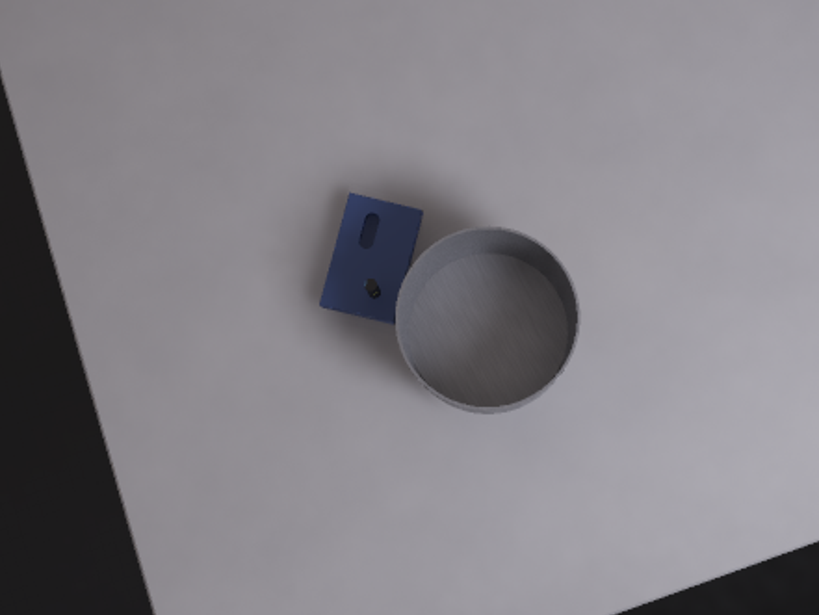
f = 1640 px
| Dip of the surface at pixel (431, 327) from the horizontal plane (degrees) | 0 deg |
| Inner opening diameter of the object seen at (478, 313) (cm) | 12.2 cm |
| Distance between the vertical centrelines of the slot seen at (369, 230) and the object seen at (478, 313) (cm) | 11.2 cm |
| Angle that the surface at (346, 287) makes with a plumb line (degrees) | 90 deg |
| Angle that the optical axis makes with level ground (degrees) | 81 deg |
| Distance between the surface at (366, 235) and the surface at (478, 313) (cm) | 9.9 cm |
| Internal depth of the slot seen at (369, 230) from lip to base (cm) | 0.9 cm |
